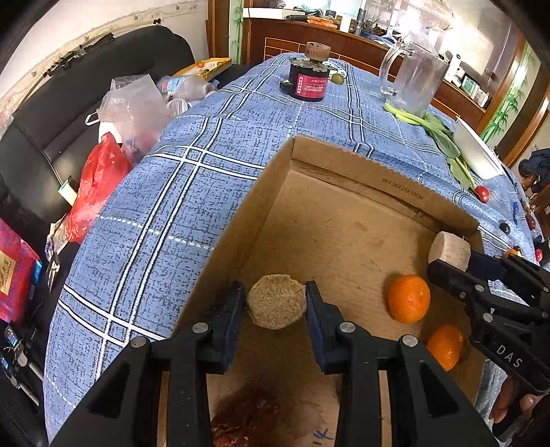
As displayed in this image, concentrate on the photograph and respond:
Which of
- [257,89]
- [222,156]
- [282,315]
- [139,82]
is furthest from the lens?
[139,82]

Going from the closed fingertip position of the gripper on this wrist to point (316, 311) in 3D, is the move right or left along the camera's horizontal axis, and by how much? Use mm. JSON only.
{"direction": "right", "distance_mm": 19}

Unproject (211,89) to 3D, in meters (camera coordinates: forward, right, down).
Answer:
(0.695, -0.254, -0.581)

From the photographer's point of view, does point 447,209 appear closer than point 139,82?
Yes

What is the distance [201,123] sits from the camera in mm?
196

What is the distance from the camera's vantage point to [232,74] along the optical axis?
2.577ft

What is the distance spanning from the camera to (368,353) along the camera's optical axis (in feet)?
0.20

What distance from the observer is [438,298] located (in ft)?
0.44

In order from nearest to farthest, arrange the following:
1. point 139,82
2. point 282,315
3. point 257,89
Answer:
point 282,315 < point 257,89 < point 139,82

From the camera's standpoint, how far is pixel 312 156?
16.2 centimetres

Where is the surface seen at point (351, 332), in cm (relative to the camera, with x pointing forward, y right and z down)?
(7.2, 3.1, 4.0)

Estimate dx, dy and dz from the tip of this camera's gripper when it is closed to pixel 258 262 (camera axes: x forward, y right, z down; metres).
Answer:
(0.009, -0.010, -0.014)

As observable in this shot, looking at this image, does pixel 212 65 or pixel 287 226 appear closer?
pixel 287 226

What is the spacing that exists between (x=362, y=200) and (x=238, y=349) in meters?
0.15

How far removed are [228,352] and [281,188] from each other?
5.18 inches

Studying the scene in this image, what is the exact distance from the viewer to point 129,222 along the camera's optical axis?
13.5 cm

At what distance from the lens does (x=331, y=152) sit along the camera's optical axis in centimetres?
15.3

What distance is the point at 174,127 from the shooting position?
19.3cm

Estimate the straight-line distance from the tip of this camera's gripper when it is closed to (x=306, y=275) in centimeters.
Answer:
2.3

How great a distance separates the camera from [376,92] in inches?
12.72

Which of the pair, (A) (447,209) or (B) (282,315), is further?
(A) (447,209)

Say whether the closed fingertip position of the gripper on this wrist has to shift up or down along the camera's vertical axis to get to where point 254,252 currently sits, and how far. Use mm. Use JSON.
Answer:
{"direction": "up", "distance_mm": 21}

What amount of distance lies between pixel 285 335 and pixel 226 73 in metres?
1.09

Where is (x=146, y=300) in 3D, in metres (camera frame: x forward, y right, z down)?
(0.115, -0.084, 0.045)

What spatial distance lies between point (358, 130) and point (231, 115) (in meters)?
0.16

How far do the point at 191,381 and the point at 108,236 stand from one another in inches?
5.35

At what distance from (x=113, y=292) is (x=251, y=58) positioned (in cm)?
122.1
